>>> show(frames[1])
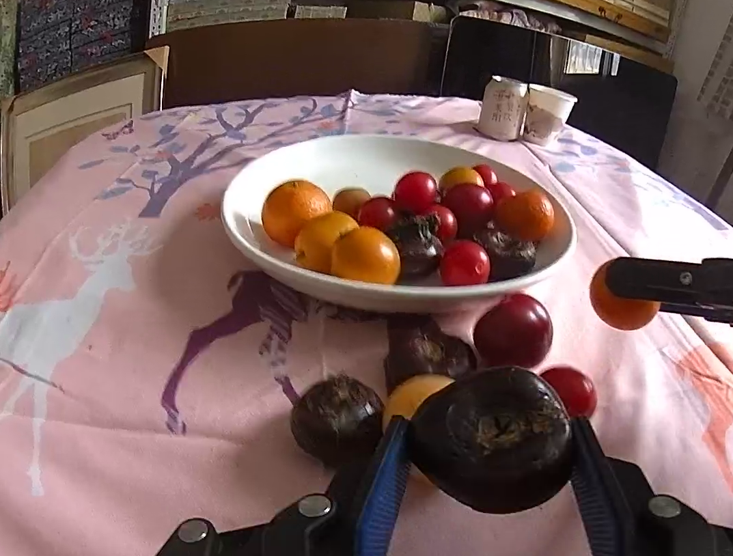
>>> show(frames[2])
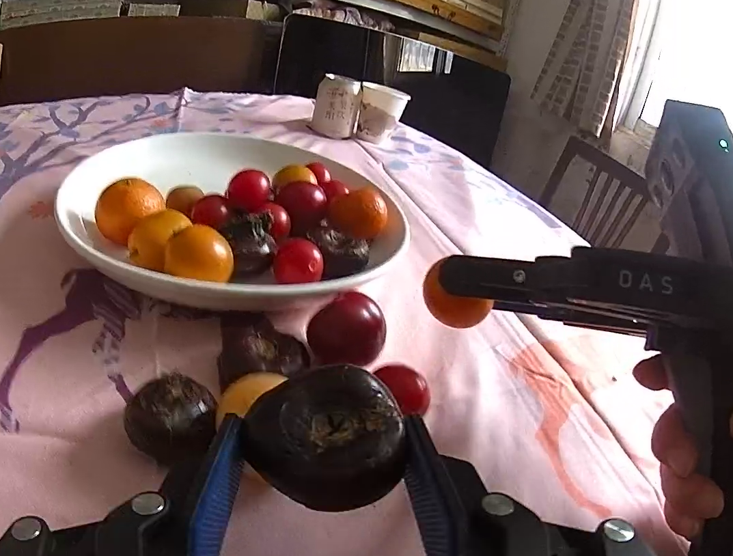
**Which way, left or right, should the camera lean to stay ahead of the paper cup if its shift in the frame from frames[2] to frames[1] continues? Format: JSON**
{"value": "right"}

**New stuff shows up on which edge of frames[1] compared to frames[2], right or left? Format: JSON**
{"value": "left"}

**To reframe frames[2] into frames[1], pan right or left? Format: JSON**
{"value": "left"}

